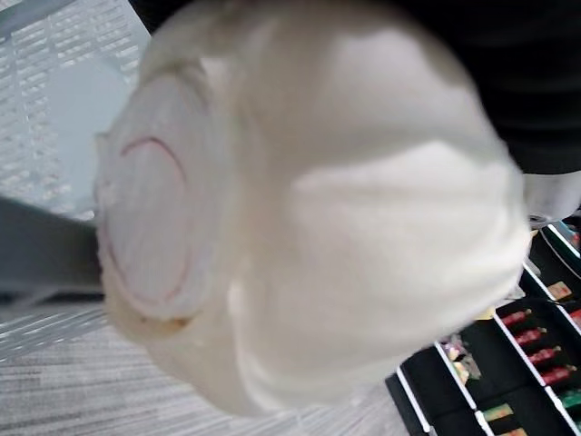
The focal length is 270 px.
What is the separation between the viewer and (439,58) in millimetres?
54

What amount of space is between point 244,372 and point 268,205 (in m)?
0.04

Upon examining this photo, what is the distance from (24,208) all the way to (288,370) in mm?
63

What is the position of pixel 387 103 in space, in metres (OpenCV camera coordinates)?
(0.017, -0.024, 0.054)

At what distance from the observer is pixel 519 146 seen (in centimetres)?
6.4

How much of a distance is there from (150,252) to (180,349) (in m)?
0.02

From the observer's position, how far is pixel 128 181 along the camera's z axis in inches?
2.54

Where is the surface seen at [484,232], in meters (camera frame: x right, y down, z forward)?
(0.043, 0.001, 0.063)

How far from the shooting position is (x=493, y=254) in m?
0.07

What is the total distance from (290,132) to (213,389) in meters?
0.06

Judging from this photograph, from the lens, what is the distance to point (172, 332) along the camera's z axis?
6.2 centimetres

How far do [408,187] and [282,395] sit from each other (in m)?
0.06

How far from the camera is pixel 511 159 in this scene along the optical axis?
6.6cm

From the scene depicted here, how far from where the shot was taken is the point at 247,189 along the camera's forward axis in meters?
0.06

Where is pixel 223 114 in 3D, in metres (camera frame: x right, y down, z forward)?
(-0.015, -0.023, 0.057)

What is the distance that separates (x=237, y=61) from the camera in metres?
0.06

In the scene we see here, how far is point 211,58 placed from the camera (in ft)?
0.19
